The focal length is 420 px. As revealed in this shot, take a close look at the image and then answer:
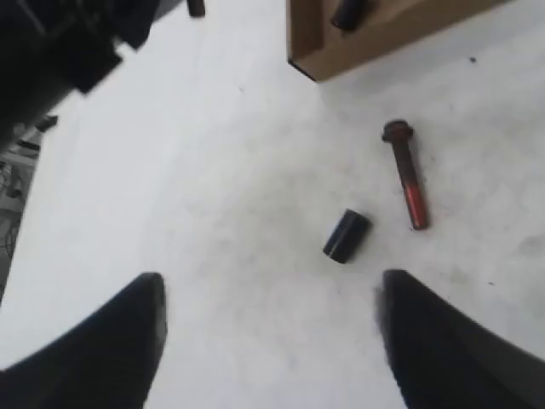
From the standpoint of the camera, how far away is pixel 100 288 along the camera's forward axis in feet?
1.545

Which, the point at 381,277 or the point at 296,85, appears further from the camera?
the point at 296,85

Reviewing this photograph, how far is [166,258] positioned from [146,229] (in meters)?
0.055

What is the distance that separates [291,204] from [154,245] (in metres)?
0.176

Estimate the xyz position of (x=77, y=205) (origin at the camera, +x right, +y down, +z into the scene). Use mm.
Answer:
(-265, 27, 570)

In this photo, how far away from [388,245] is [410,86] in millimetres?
111

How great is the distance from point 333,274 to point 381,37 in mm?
168

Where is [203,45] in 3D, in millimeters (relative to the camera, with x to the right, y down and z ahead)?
(-81, -160, 482)

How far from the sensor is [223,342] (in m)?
0.332

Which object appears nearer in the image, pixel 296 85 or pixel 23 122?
pixel 23 122

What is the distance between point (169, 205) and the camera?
17.05 inches

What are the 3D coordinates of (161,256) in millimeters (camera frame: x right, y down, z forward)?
(-111, 70, 416)

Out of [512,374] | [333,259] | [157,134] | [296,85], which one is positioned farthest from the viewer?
[157,134]

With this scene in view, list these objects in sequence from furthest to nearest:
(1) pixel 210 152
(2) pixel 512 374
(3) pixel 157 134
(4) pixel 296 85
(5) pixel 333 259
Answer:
(3) pixel 157 134 → (1) pixel 210 152 → (4) pixel 296 85 → (5) pixel 333 259 → (2) pixel 512 374

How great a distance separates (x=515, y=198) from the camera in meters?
0.227

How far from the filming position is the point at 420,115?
0.913ft

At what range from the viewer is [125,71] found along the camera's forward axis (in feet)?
1.952

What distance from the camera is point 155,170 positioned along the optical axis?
46.8cm

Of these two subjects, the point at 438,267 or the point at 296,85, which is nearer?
the point at 438,267

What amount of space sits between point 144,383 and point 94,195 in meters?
0.486

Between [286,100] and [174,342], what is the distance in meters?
0.232

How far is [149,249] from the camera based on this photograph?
1.419 feet

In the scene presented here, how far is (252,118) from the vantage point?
1.272 feet
